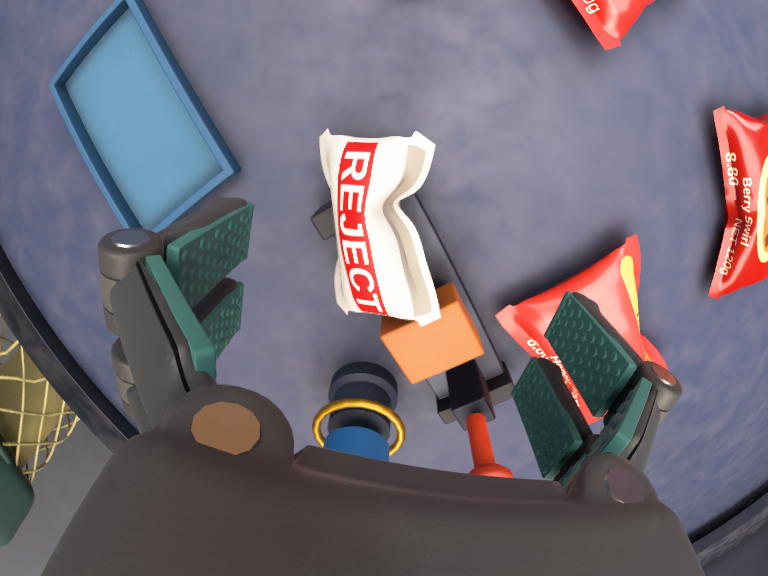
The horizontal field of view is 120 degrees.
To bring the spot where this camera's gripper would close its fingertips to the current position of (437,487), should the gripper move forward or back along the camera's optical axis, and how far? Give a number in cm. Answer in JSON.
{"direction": "back", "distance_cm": 8.8}

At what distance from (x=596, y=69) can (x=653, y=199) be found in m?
0.13

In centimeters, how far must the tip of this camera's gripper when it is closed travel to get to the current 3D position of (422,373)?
14.8

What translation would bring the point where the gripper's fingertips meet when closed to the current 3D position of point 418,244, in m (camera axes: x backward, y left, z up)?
(-0.098, -0.016, 0.035)

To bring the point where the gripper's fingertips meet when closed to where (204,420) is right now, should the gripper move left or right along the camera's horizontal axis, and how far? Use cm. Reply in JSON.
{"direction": "left", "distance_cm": 2.5}

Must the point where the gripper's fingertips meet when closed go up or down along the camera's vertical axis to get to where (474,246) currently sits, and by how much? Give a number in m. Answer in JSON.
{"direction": "up", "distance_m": 0.042}

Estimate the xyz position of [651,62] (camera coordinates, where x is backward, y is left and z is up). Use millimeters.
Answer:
(-212, -228, 192)

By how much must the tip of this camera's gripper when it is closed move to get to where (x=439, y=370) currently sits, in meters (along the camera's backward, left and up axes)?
(-0.134, -0.035, -0.052)

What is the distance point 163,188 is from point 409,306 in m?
0.24

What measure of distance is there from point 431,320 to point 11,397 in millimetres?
1122

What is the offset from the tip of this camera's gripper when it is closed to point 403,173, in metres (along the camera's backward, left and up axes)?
(-0.073, -0.006, 0.073)

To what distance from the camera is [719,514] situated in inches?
22.89

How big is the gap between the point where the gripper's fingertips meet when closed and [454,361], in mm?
145

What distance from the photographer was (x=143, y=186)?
276mm

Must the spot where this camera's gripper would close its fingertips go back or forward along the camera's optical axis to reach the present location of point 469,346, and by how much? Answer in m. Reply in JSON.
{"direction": "forward", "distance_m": 0.124}

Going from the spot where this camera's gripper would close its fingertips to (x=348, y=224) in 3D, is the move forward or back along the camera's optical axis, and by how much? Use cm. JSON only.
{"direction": "forward", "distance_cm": 8.3}

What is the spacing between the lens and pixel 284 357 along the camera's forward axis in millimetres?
350

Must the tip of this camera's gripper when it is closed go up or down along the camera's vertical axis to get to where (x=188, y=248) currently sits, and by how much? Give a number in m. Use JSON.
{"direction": "up", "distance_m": 0.017}

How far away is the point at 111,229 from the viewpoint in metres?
0.30

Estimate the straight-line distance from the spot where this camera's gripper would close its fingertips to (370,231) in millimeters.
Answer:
91
